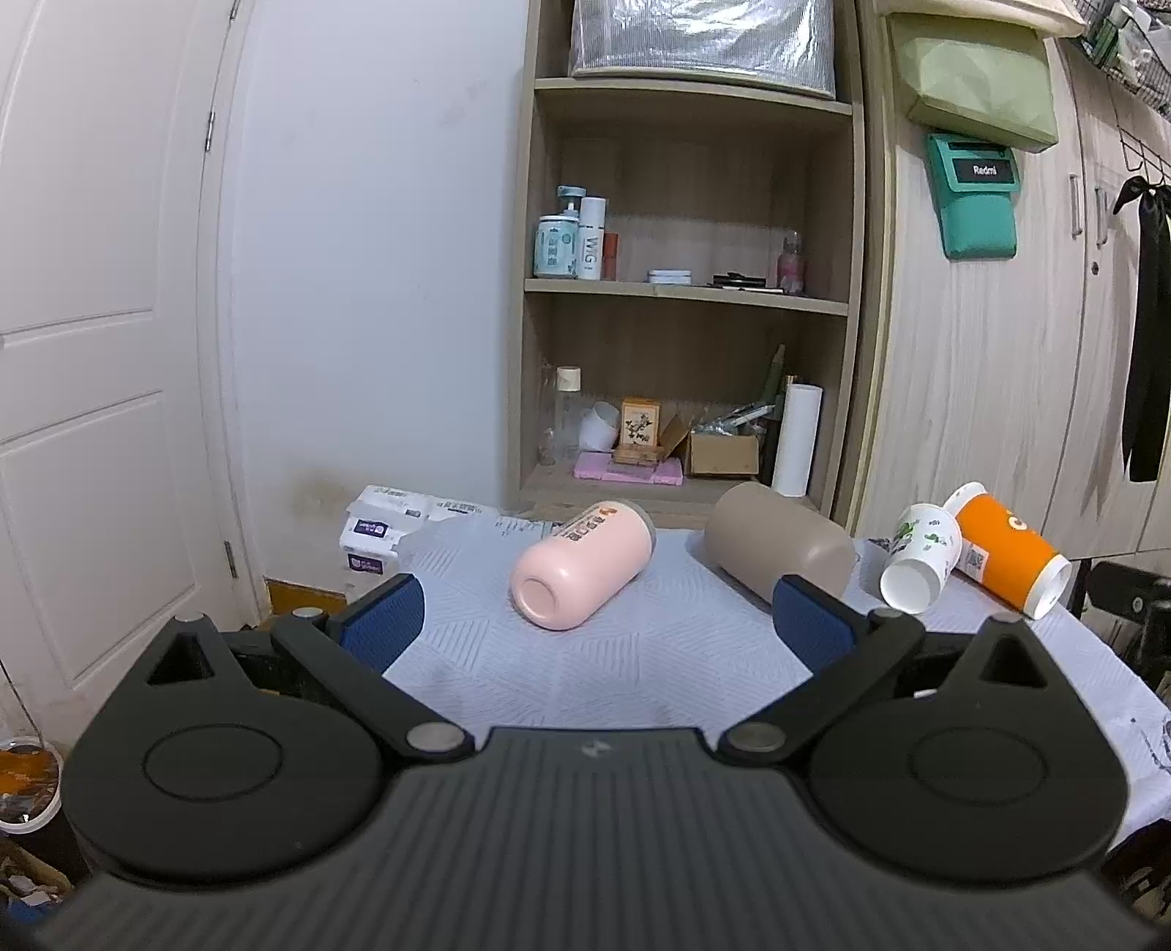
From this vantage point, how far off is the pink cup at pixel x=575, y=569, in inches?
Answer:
Depth: 13.5in.
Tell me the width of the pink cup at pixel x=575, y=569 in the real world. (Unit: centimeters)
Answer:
Maybe 5.9cm.
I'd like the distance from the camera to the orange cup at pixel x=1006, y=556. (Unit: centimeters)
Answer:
Looks like 37.3cm.
